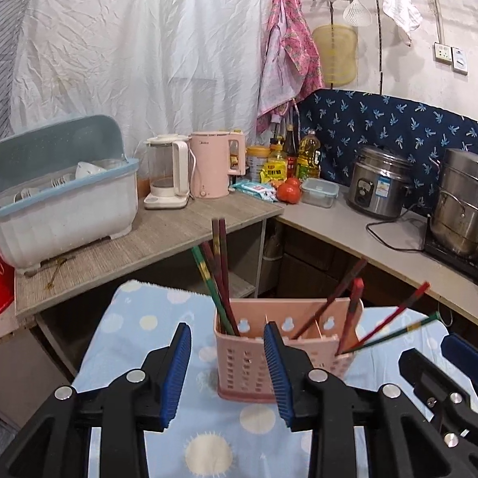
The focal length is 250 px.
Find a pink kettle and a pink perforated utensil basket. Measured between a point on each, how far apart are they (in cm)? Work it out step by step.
Pink kettle: at (213, 165), depth ~ 80.5 cm
Pink perforated utensil basket: at (258, 364), depth ~ 27.6 cm
Difference across the image ~ 45.6 cm
Depth difference = 80.5 - 27.6 = 52.9 cm
Total distance = sqrt(difference across the image**2 + depth difference**2) = sqrt(45.6**2 + 52.9**2) = 69.8 cm
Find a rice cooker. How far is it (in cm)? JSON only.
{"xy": [377, 181], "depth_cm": 77.1}
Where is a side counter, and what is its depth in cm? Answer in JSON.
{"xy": [369, 239], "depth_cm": 71.0}
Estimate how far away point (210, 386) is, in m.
0.35
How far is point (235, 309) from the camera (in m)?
0.31
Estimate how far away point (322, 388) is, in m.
0.07
